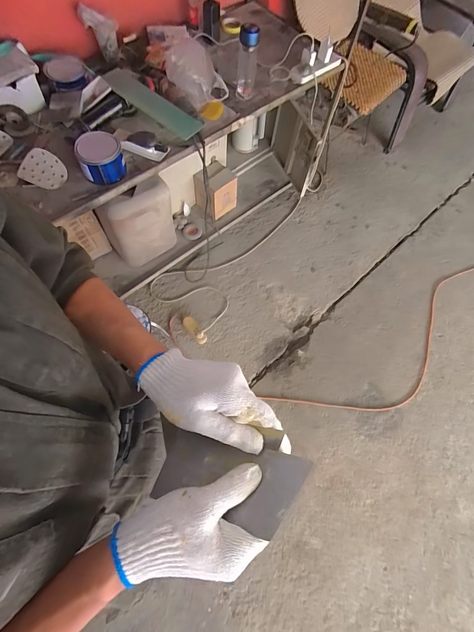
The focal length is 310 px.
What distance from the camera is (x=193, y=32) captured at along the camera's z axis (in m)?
1.342

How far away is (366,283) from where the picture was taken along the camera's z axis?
1.754 metres

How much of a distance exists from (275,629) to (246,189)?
6.329 feet

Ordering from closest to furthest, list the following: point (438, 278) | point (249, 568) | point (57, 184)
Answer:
point (57, 184) → point (249, 568) → point (438, 278)

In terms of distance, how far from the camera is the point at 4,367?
9.12 inches

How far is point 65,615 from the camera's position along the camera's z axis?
0.797 feet

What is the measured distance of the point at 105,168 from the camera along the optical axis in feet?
3.010

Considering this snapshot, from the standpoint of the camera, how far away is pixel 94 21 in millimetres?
1049

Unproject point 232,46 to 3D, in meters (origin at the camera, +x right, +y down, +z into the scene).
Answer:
(-0.019, -1.162, 1.328)

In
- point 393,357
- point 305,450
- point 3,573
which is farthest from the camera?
point 393,357

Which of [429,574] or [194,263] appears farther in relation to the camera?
[194,263]

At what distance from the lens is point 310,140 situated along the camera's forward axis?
1473mm

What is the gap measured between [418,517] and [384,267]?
1.231 meters

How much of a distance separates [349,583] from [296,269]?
1390 mm

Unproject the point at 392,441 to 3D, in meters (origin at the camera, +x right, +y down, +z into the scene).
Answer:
(0.691, 0.557, 1.368)

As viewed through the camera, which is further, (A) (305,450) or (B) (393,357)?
(B) (393,357)

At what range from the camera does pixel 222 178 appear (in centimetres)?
153.1

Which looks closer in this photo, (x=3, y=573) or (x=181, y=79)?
(x=3, y=573)

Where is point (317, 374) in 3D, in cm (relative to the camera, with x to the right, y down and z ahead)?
(39.3, 28.3, 149.6)

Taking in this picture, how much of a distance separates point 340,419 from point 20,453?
1370mm

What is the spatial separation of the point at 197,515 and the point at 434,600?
1470 millimetres

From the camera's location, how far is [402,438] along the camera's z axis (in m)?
1.372

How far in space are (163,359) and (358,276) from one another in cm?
166.9
